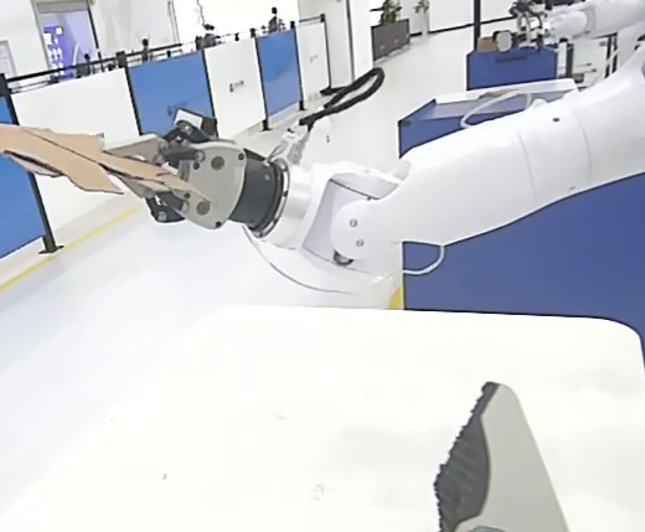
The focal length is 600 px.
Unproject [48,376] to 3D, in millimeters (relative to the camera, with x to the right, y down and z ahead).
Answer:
(-1093, 433, 2231)

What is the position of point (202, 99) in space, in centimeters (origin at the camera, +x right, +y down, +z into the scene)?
(-107.8, -151.9, 558.6)

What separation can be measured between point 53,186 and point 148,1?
364.0 centimetres

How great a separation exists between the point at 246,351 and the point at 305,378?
0.380 feet

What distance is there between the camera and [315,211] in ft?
1.756

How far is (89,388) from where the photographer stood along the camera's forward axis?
2.145m

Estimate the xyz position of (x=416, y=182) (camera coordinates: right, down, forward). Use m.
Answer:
(0.075, -0.068, 0.549)

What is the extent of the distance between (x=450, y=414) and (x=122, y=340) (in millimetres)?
2090

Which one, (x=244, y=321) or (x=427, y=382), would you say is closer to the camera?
(x=427, y=382)

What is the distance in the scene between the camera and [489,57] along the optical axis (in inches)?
126.88

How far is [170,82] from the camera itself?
5.128 metres

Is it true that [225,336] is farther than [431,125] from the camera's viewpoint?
No

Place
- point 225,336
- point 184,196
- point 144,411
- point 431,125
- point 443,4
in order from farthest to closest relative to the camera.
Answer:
point 443,4 > point 431,125 > point 225,336 > point 144,411 > point 184,196

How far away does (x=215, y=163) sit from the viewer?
1.646 feet

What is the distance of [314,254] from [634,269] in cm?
126.7

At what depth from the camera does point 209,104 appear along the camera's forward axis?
18.609ft

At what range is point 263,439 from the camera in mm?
661

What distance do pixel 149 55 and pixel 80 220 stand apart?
167.6cm

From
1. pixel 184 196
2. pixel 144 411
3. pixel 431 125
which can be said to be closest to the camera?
pixel 184 196

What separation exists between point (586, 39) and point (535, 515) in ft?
8.044

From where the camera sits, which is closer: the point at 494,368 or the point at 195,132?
the point at 195,132

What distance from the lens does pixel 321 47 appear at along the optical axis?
7483 mm

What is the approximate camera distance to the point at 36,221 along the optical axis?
12.268 feet
